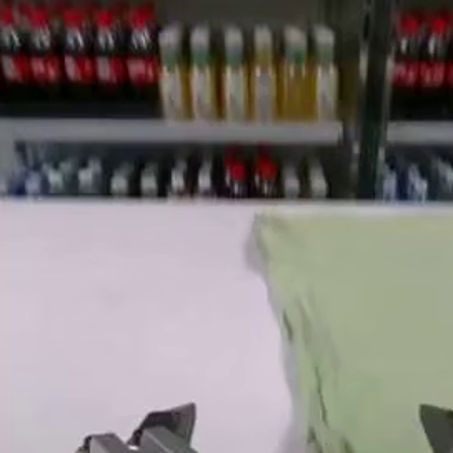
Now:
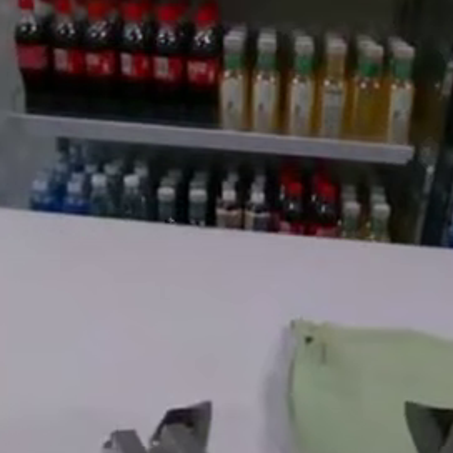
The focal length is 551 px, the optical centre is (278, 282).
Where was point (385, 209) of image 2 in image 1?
[323, 185]
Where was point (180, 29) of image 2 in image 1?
[118, 30]
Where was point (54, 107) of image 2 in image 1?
[7, 113]
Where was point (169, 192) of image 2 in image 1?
[122, 182]
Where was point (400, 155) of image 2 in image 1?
[331, 134]
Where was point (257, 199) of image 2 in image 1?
[204, 183]
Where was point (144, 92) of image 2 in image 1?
[89, 93]
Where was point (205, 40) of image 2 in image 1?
[142, 40]
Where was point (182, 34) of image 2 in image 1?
[120, 35]
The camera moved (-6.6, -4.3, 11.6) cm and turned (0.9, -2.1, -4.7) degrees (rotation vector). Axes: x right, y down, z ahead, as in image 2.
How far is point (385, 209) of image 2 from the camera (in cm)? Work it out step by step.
In image 1: (323, 185)
Lens distortion: small
Without the rotation = (323, 185) rotated by (-0.9, 2.1, 4.7) degrees = (351, 198)
Parallax in x = 351 - 385 = -34 px
Pixels from centre = 351 - 278 = 73 px
Depth = (focal length × move right - pixels from centre × move ahead) / parallax = (551 × (-6.6) - 73 × 11.6) / (-34) = (-3636.6 - 846.8) / (-34) = -4483.4 / (-34) = 131.9 cm
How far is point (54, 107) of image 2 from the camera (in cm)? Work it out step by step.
In image 1: (7, 113)
Lens distortion: small
Without the rotation = (7, 113) rotated by (-0.9, 2.1, 4.7) degrees = (47, 105)
Parallax in x = 47 - 54 = -7 px, too small to triangulate
Depth ≈ 121.3 cm
